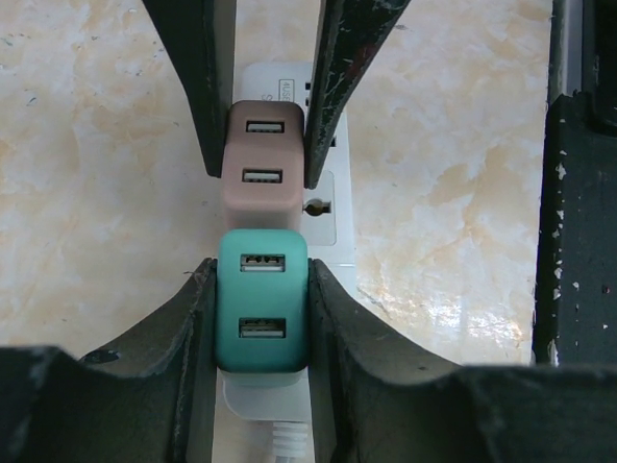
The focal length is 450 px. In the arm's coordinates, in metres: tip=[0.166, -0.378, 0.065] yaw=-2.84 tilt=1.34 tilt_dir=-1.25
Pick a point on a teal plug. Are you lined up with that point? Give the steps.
Teal plug: at (261, 345)
Where the gripper would land if lowered vertically: (263, 271)
Offset right in the picture ≈ 0.002 m
Offset up in the picture ≈ -0.029 m
Picture right, in the arm's axes = (cos(yaw), sin(yaw)) = (cos(-2.84), sin(-2.84)) = (-0.955, -0.297)
Picture up, in the arm's axes = (-sin(yaw), cos(yaw)) = (0.297, -0.955)
Move = offset right × picture right + offset up × picture up = 0.002 × (-0.955, -0.297) + (-0.029) × (0.297, -0.955) = (-0.011, 0.027) m
Target = tip + move = (0.166, -0.378) + (-0.011, 0.027) = (0.155, -0.351) m
Distance to move = √((-0.011)² + 0.027²) = 0.029 m
Lined up (within 0.02 m)? 0.029 ≥ 0.02, so no
